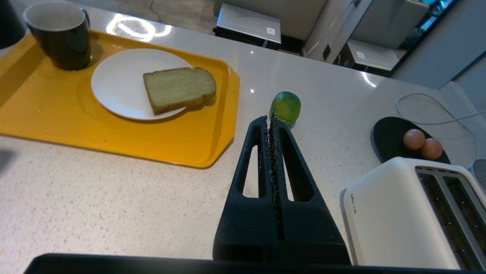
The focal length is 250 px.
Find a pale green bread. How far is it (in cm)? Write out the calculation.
Location: (179, 88)
Edge pixels: (148, 94), (213, 78)
Apparent size = sqrt((213 - 148)**2 + (94 - 78)**2) = 67 px
Physical size ~ 13.2 cm
Distance = focal length * physical size / apparent size = 250 * 13.2 / 67 = 49.3 cm
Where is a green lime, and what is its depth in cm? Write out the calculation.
Location: (286, 104)
Edge pixels: (274, 99), (299, 115)
Apparent size = sqrt((299 - 274)**2 + (115 - 99)**2) = 30 px
Physical size ~ 6.1 cm
Distance = focal length * physical size / apparent size = 250 * 6.1 / 30 = 50.8 cm
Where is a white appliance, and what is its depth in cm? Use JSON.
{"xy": [414, 204], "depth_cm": 30.7}
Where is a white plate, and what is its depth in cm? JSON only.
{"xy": [117, 79], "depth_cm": 48.3}
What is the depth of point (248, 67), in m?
0.626
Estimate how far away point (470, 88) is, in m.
0.754
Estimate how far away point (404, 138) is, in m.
0.586
